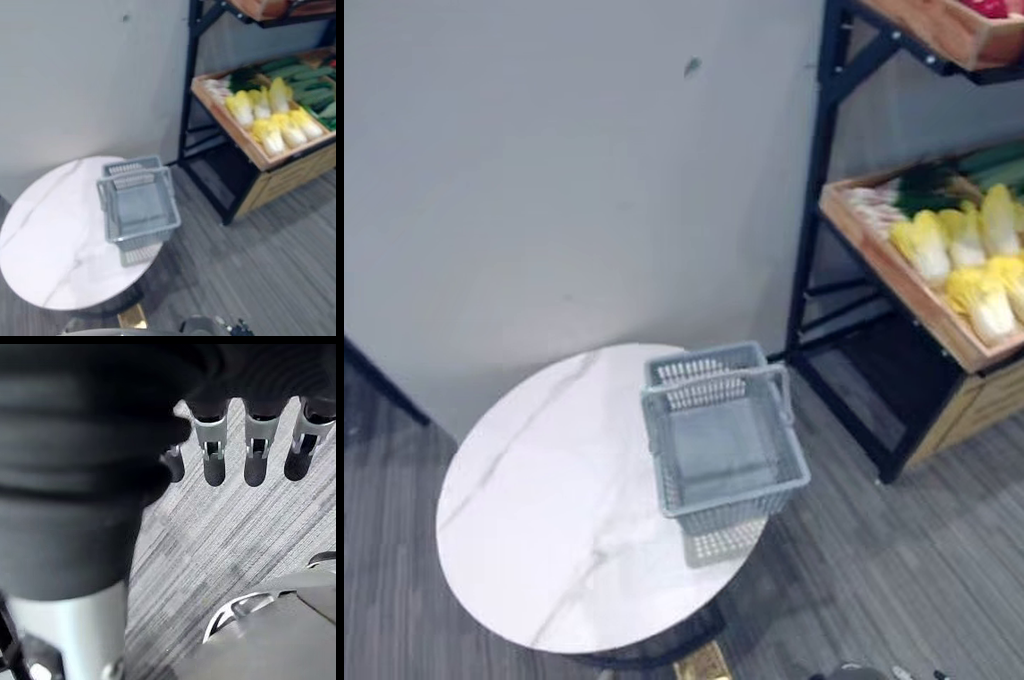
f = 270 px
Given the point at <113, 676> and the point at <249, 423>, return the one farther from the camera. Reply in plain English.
Measured from the camera, the farther of the point at <113, 676> and the point at <249, 423> is the point at <249, 423>.

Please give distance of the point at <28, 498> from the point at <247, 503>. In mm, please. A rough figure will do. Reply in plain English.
Measured point to point, the point at <28, 498> and the point at <247, 503> are 598 mm apart.

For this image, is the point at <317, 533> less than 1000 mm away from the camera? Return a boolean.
true

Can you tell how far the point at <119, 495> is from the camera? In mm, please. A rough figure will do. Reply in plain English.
The camera depth at the point at <119, 495> is 58 mm.

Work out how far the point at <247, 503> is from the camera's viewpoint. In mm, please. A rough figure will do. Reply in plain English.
The camera's distance to the point at <247, 503> comes out to 613 mm.

